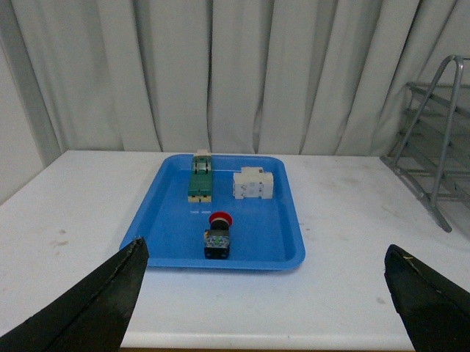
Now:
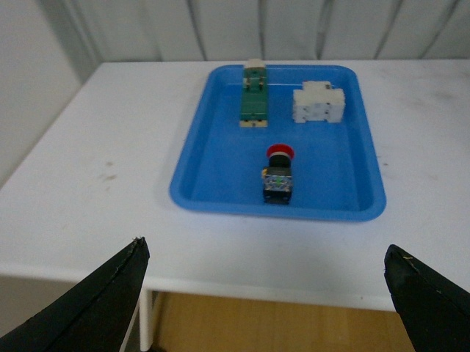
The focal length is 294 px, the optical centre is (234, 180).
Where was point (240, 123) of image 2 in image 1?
[188, 198]
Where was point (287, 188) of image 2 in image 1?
[224, 246]
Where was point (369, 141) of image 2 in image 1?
[292, 210]
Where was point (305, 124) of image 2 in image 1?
[243, 200]
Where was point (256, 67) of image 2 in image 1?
[203, 155]
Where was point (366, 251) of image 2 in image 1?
[293, 297]
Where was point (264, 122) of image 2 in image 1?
[209, 198]
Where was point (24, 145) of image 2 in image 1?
out of view
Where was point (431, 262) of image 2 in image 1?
[346, 303]
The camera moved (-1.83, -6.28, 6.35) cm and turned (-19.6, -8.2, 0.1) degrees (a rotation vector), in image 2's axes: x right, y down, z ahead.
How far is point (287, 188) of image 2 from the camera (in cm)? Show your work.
In image 1: (224, 246)
Lens distortion: small
Corrected for the turn = (224, 246) rotated by (19.6, 8.2, -0.1) degrees = (266, 144)
Shift in y = 144 - 188 = -44 px
Pixels from centre = 144 - 180 = -36 px
Depth = (focal length × move down - pixels from centre × move ahead) / shift = (294 × (-6.28) - (-36) × 6.35) / (-44) = (-1846.32 - (-228.6)) / (-44) = -1617.72 / (-44) = 36.8 cm
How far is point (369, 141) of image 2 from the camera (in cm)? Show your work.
In image 1: (292, 210)
Lens distortion: small
Corrected for the turn = (292, 210) rotated by (19.6, 8.2, -0.1) degrees = (340, 107)
Shift in y = 107 - 141 = -34 px
Pixels from centre = 107 - 180 = -73 px
Depth = (focal length × move down - pixels from centre × move ahead) / shift = (294 × (-6.28) - (-73) × 6.35) / (-34) = (-1846.32 - (-463.55)) / (-34) = -1382.77 / (-34) = 40.7 cm
